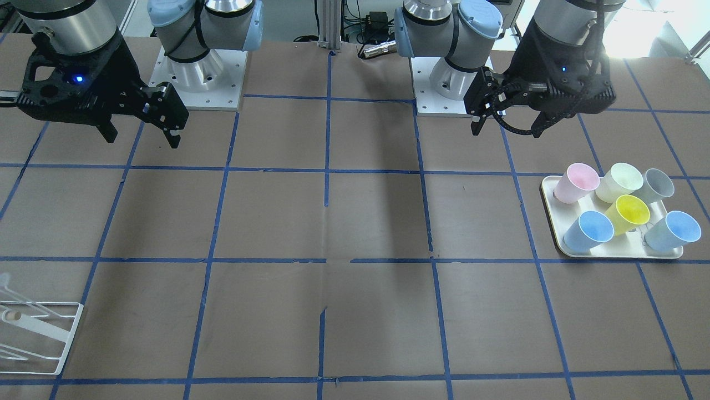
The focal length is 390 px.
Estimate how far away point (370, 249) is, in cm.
87.1
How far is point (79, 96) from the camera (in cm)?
38.5
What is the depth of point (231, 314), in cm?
79.0
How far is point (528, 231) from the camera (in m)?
0.91
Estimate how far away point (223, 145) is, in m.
1.00
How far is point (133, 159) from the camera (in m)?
0.96
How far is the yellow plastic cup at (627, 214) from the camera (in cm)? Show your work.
Real size ≈ 7.2 cm
Edges: (619, 199), (635, 228)
Size in pixels = √((635 − 619)² + (228 − 199)²) = 33 px
Distance = focal length × real size / size in pixels = 390 × 7.2 / 33 = 85.1 cm
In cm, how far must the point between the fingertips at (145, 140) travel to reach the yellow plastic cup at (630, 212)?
100.4
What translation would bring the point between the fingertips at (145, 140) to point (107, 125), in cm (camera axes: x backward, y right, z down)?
1.9, -4.2, -1.8
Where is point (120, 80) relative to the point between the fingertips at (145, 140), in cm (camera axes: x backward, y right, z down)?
12.0, 3.7, -4.8
